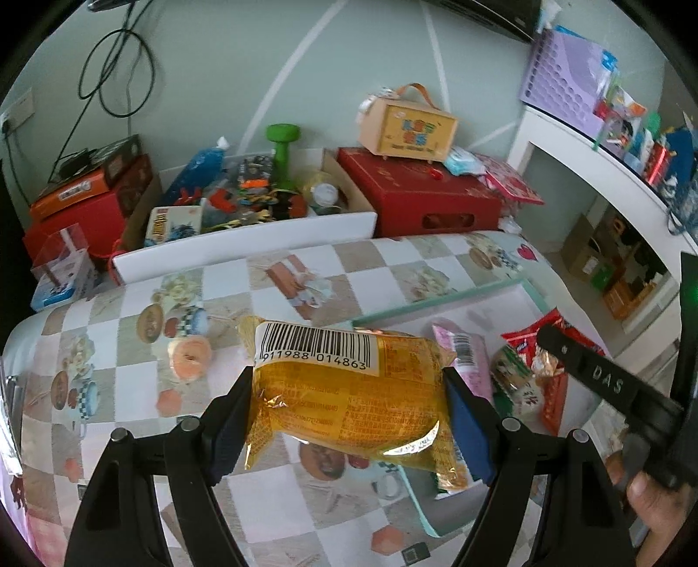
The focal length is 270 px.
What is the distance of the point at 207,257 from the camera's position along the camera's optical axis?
0.332 m

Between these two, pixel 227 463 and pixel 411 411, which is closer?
pixel 227 463

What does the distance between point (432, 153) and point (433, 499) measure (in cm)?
66.1

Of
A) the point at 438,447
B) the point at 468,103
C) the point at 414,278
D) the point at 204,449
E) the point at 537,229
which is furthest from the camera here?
the point at 537,229

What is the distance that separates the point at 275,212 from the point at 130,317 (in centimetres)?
31.5

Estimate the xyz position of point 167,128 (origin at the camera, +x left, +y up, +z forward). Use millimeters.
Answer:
(387, 367, 389)

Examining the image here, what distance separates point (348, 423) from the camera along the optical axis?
92mm

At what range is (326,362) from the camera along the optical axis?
9.8 cm

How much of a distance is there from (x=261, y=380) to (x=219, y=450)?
3.4cm

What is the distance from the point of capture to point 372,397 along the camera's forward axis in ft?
0.306

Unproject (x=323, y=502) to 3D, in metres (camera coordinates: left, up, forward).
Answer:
(0.020, -0.172, 0.180)

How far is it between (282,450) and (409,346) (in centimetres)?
17.2

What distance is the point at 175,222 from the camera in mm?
377

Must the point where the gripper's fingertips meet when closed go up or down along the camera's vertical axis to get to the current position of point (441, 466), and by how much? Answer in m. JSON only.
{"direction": "down", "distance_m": 0.033}

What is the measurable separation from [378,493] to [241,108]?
674mm

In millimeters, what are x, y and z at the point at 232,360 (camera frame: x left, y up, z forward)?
(119, -62, 255)

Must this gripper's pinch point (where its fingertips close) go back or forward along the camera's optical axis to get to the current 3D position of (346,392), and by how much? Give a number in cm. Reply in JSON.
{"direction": "back", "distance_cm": 3.7}

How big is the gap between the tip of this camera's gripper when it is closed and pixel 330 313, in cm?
17.9

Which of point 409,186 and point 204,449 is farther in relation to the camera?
point 409,186

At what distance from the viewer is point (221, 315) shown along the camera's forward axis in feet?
0.924

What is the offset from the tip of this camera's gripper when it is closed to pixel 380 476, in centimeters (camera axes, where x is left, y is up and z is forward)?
(-2.9, -12.3, 7.1)

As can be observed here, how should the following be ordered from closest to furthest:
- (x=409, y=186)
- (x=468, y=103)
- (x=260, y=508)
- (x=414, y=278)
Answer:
1. (x=260, y=508)
2. (x=414, y=278)
3. (x=409, y=186)
4. (x=468, y=103)

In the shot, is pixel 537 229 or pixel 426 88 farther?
pixel 537 229

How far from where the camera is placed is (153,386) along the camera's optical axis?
216 mm

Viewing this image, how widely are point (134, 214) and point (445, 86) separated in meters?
0.761

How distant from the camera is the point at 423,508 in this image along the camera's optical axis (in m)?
0.181

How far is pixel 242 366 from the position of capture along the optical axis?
25.3cm
